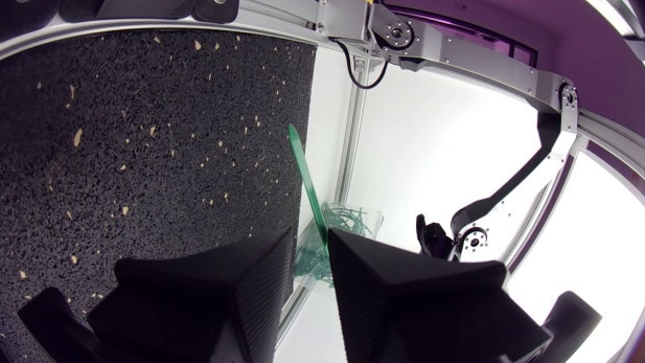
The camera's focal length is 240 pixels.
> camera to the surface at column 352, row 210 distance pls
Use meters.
About 0.677 m.
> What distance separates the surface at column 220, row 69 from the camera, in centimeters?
About 16.8 cm.
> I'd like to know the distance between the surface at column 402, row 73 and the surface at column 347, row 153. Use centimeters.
About 31.1 cm.
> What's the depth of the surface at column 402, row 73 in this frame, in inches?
About 25.0 in.
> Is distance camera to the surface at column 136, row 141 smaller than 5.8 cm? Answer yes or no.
No.
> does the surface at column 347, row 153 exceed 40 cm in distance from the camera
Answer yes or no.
Yes.
